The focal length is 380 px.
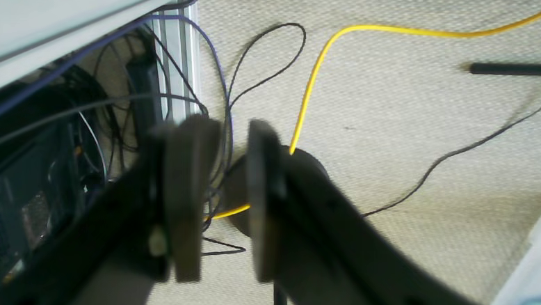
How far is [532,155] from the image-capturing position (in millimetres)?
709

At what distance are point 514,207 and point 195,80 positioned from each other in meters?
0.627

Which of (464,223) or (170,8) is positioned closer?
(170,8)

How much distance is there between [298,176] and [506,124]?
70.1cm

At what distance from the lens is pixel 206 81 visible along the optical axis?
0.637 meters

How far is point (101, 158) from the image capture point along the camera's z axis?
65.3 centimetres

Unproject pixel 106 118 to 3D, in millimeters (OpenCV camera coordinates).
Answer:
(-302, -62, 672)

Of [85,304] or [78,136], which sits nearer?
[85,304]

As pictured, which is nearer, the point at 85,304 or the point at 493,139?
the point at 85,304

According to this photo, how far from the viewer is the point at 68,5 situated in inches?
8.40

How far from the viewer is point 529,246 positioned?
80.4 cm

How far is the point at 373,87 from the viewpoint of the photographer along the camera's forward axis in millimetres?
650

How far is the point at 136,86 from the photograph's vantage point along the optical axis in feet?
2.021

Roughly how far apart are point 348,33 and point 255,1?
14.9 centimetres

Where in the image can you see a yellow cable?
[403, 30]

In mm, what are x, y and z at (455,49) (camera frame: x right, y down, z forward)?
(277, -155, 624)

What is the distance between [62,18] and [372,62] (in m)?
0.507

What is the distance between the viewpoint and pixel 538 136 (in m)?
0.692
